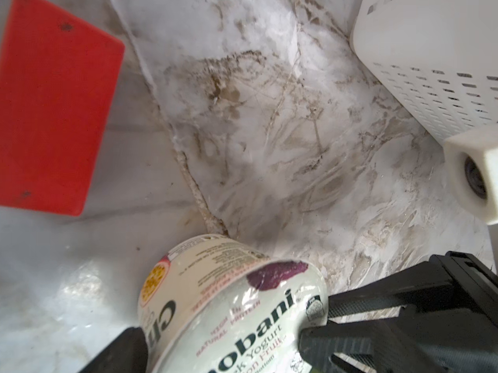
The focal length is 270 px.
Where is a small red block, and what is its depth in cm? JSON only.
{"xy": [46, 106], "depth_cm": 7.8}
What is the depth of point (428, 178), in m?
0.316
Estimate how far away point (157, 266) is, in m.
0.134
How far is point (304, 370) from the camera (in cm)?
12.9
